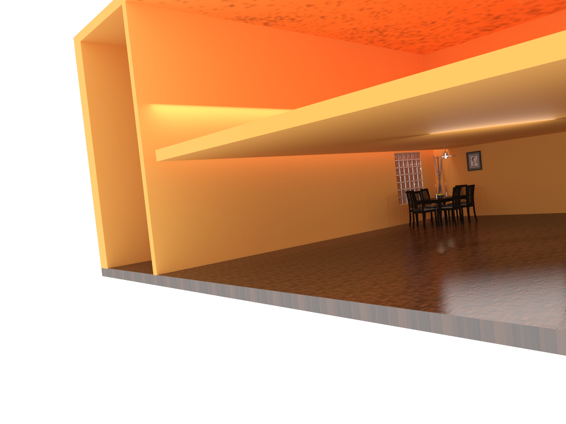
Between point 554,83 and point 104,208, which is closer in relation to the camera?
point 554,83

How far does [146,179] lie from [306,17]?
420 cm

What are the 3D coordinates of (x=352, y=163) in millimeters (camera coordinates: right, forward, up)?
(1518, 10645, 1062)

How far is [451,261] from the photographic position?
610 cm

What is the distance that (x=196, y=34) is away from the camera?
323 inches

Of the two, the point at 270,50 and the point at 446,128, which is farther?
the point at 270,50

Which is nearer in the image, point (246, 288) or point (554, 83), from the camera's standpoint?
point (554, 83)

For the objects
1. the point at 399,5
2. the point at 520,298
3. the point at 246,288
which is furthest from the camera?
the point at 399,5

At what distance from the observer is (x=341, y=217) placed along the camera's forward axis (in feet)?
34.0

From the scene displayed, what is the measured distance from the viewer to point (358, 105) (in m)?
4.25

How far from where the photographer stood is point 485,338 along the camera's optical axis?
3591 mm

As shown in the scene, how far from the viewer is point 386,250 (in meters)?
7.66

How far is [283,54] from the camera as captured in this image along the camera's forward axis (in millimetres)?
9455

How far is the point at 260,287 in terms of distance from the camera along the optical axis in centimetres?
571

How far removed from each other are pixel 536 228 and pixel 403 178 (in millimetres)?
3935

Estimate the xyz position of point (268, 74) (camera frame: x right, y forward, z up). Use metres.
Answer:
(-0.27, 9.18, 2.57)

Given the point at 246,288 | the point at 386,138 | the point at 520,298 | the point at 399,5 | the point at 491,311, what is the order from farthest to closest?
the point at 399,5
the point at 386,138
the point at 246,288
the point at 520,298
the point at 491,311

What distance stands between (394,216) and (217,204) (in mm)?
4909

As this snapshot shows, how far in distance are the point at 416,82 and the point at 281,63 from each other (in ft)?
19.7

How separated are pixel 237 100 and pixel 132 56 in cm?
198

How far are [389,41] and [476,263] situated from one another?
683cm

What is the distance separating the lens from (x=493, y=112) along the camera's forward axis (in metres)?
5.49

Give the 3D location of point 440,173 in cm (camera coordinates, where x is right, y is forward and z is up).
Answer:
(393, 1225, 97)
